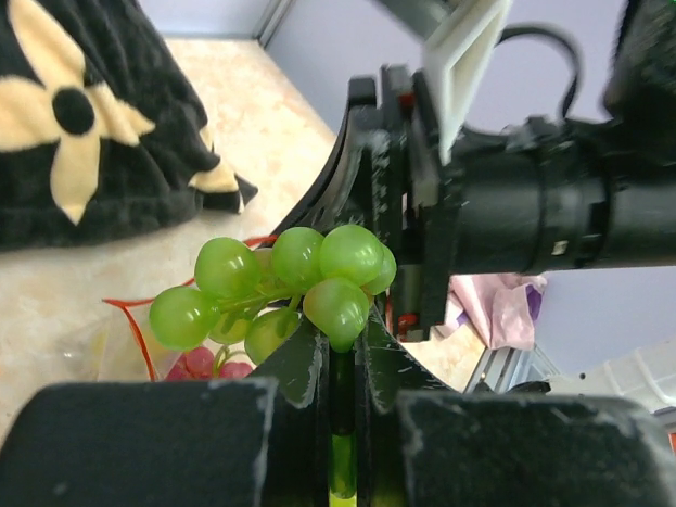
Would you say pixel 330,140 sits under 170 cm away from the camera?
yes

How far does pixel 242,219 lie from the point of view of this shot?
about 54.6 cm

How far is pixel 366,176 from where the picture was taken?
about 14.2 cm

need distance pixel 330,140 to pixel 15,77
about 54.6 cm

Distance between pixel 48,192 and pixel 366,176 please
about 29.6 cm

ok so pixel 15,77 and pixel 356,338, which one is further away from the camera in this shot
pixel 15,77

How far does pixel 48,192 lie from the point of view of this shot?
about 32.5 cm

